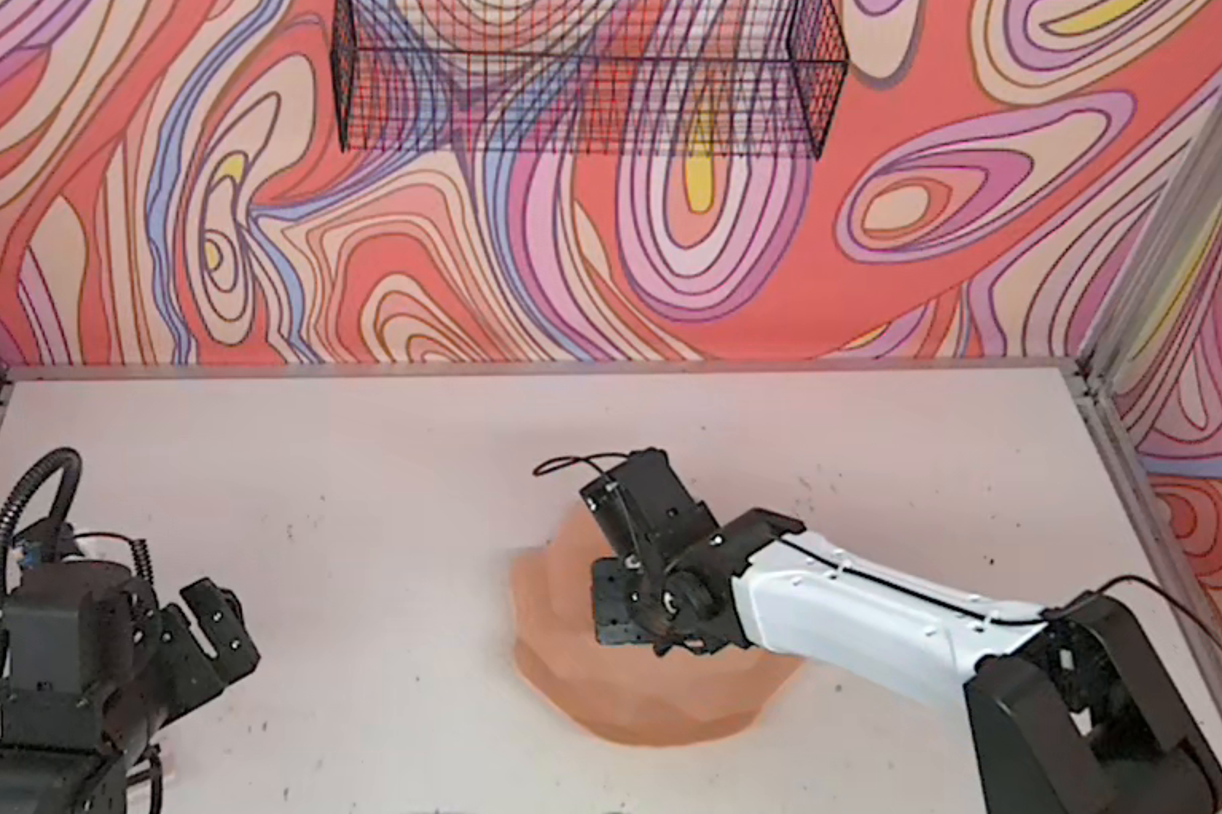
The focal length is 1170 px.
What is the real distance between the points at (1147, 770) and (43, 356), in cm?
110.0
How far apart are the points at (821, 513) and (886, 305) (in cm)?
25.6
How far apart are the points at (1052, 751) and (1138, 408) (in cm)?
86.5
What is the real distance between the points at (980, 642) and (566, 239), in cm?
70.7
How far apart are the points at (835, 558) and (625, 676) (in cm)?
33.8
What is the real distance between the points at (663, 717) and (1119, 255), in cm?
69.1
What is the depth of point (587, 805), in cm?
92.5
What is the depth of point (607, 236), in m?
1.16
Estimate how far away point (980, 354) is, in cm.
129.0
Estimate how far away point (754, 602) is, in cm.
68.3
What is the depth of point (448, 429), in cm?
132.9
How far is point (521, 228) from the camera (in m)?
1.15
